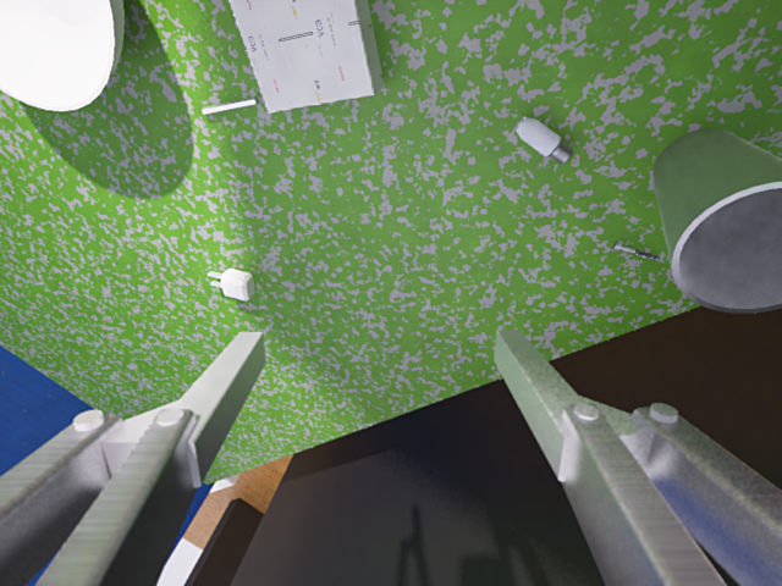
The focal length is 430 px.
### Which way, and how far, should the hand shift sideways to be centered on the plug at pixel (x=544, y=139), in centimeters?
11.1 cm right

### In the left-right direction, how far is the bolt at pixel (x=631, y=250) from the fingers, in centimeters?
19.2 cm right

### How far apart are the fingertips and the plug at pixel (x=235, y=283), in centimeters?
35.3 cm

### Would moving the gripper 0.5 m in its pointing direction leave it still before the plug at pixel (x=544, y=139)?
no

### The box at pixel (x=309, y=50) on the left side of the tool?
yes

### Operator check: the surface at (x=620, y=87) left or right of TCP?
right

